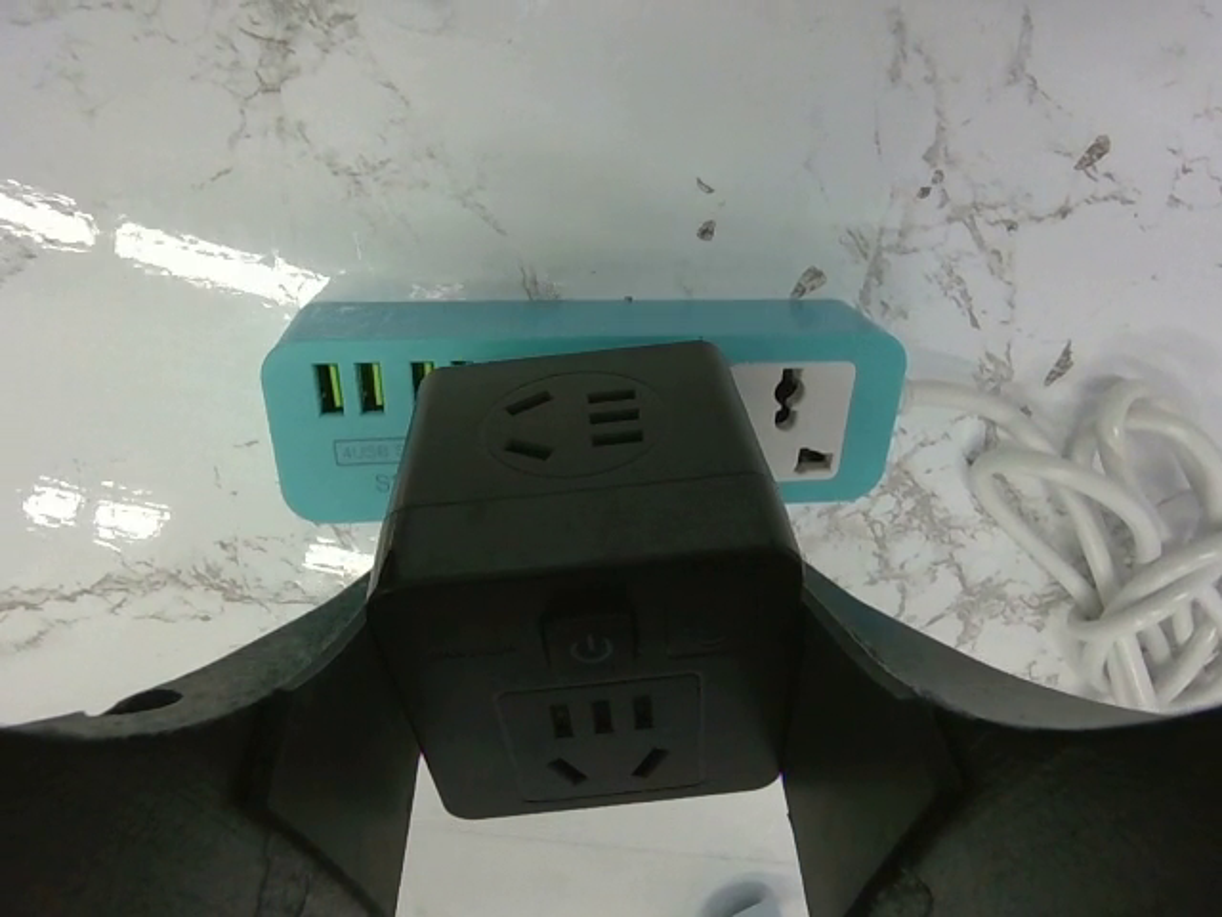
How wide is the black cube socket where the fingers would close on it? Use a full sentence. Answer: The black cube socket is approximately 6 cm in width.
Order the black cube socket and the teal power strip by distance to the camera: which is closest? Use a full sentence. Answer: In the comparison between the black cube socket and the teal power strip, the closer to the camera is the black cube socket.
